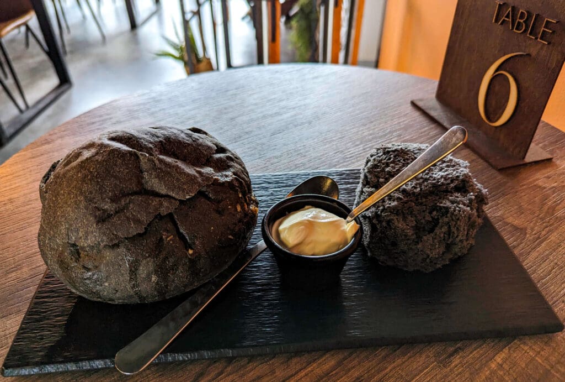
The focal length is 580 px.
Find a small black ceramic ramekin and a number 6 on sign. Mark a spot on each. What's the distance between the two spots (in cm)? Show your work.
Small black ceramic ramekin: at (304, 263), depth ≈ 35.5 cm
Number 6 on sign: at (510, 95), depth ≈ 51.3 cm
Difference in the image plane ≈ 22.7 cm
Depth difference = 51.3 - 35.5 = 15.8 cm
Straight-line distance = √(difference in the image plane² + depth difference²) = √(22.7² + 15.8²) = 27.7 cm
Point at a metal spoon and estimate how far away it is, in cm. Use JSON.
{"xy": [202, 296], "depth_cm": 36.4}
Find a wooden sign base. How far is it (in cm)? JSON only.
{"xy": [478, 137], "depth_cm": 55.4}
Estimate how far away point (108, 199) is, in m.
0.338
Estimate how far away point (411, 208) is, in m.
0.393
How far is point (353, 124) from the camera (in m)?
0.575
